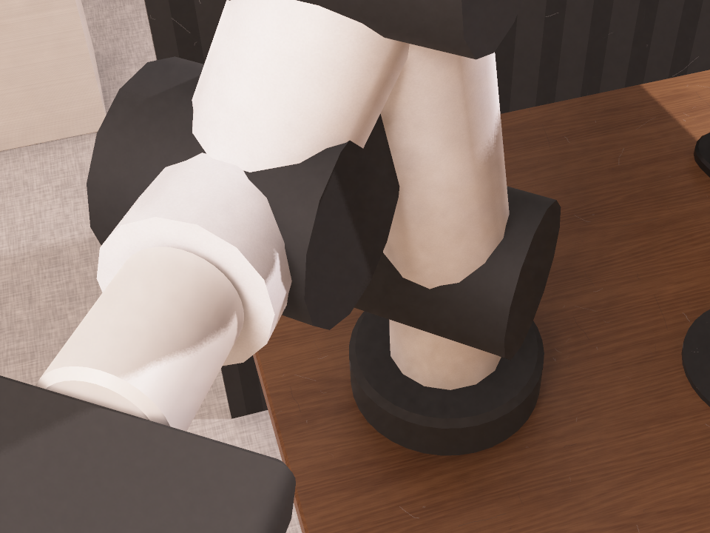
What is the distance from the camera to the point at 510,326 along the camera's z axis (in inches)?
21.32

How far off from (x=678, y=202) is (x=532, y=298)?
0.237 metres

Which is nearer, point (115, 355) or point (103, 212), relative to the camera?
point (115, 355)

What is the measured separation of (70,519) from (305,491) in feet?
1.088

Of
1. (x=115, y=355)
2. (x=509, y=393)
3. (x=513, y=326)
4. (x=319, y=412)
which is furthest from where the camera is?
(x=319, y=412)

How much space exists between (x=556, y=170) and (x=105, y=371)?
535mm

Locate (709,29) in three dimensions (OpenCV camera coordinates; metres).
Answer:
(0.408, -0.273, 1.217)

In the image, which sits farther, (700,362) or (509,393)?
(700,362)

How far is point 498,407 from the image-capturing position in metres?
0.600

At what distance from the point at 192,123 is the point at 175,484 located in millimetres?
154

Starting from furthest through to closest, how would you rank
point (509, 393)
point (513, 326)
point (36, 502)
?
point (509, 393), point (513, 326), point (36, 502)

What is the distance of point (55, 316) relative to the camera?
63.93 inches

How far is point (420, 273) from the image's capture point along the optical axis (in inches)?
20.81

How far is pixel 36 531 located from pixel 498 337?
30.3cm

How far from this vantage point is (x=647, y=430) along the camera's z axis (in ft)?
2.058

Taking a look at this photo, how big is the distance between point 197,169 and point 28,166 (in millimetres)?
1584

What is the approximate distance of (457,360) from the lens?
23.28 inches

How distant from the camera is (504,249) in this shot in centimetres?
52.7

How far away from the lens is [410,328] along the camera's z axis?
0.584 m

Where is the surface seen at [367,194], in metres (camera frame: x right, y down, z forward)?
(0.005, -0.029, 0.420)

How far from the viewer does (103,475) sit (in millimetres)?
297

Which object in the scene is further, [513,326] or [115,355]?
[513,326]

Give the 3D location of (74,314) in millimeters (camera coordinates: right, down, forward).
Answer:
(-431, 74, 1624)
